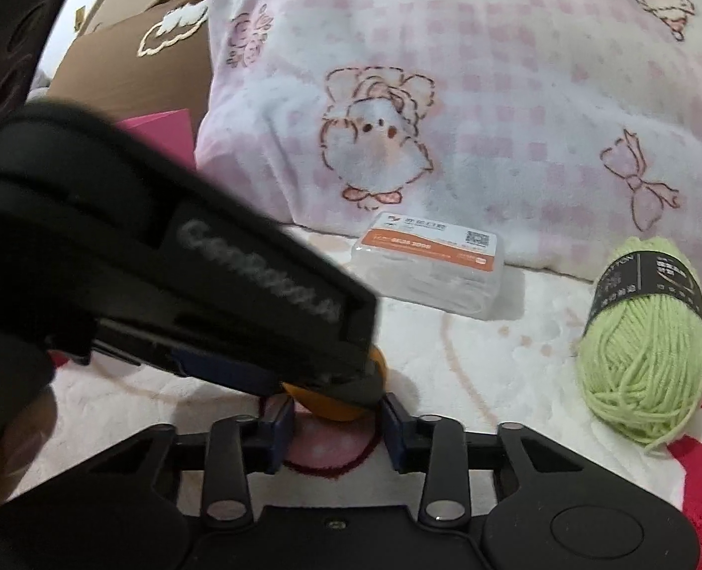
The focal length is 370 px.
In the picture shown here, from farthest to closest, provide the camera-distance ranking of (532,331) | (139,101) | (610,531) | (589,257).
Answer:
(139,101)
(589,257)
(532,331)
(610,531)

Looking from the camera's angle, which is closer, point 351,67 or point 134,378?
point 134,378

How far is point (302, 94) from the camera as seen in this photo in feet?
0.940

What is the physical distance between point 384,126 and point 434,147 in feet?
0.133

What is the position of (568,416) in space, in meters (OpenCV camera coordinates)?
(0.106, 0.060, 0.148)

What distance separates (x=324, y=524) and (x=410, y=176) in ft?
0.799

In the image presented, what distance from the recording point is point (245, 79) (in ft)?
1.065

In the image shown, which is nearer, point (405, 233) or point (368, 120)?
point (405, 233)

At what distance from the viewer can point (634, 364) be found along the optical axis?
12.1 cm

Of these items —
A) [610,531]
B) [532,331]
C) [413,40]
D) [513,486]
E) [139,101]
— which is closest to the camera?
[610,531]

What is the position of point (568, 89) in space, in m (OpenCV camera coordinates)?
(0.171, -0.158, 0.224)

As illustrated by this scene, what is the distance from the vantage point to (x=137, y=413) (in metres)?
0.152

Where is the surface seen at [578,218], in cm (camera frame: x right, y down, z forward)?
(16.2, -5.1, 22.7)

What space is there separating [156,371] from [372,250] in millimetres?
141

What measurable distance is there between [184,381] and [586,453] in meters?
0.199

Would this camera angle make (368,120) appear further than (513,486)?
Yes

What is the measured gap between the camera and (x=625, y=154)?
206 millimetres

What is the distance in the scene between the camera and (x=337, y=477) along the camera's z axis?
13.0cm

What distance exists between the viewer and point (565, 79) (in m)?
0.225

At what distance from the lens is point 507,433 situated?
8.5cm

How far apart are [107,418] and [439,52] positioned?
1.131 ft

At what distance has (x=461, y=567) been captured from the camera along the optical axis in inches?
1.58

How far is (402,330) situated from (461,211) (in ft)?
0.356
